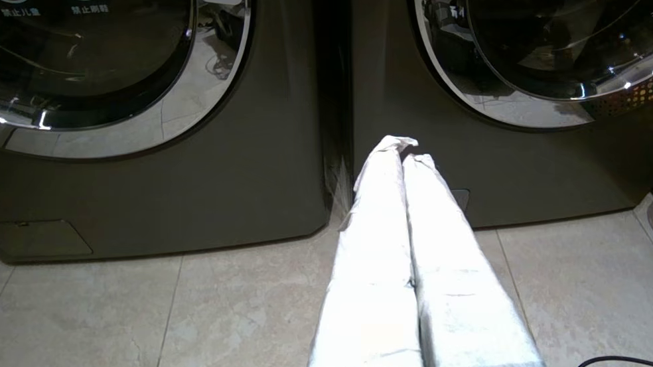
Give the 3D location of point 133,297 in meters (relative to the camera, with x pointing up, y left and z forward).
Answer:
(-0.230, 0.389, 0.903)

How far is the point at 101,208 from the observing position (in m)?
0.822

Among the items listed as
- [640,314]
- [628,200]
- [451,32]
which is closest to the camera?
[451,32]

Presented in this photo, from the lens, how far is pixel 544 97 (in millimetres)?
673

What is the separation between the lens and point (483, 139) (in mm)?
752

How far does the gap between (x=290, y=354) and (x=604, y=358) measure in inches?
22.65

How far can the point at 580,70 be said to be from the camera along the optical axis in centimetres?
65.2

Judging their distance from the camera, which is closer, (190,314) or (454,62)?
(454,62)

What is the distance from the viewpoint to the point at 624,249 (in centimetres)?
90.0

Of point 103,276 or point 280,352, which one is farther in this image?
point 103,276

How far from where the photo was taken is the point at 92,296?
0.909 metres

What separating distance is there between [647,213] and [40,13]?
1212mm

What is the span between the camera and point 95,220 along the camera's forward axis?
0.845 metres

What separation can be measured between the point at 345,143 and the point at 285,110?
0.524 ft

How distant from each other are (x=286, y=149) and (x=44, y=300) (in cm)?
59.6

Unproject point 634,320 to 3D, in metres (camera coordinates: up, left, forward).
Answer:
(-0.267, -0.600, 0.791)

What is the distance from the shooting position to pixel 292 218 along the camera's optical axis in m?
0.903

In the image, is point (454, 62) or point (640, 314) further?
point (640, 314)

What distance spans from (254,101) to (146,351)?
20.19 inches

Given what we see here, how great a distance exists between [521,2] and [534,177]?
38.5cm

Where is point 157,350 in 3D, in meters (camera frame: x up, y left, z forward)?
(-0.309, 0.312, 0.827)

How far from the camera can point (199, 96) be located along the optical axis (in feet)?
2.136

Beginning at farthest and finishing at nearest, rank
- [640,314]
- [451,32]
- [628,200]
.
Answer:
[628,200] → [640,314] → [451,32]
